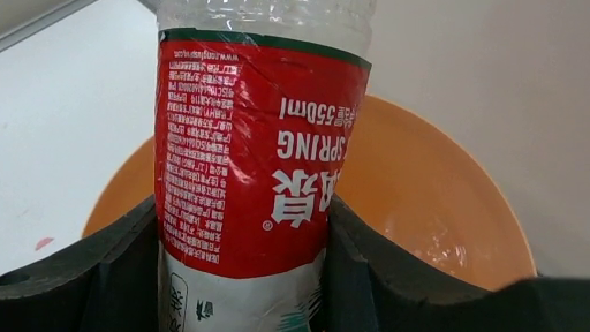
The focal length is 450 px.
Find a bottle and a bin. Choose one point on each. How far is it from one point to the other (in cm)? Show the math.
Bottle: at (252, 155), depth ≈ 9.7 cm
Bin: at (437, 201), depth ≈ 29.1 cm
Difference in the image plane ≈ 12.0 cm
Depth difference = 29.1 - 9.7 = 19.4 cm
Total distance = √(difference in the image plane² + depth difference²) = √(12.0² + 19.4²) = 22.8 cm
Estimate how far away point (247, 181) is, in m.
0.098
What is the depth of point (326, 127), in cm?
10.2
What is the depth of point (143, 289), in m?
0.102
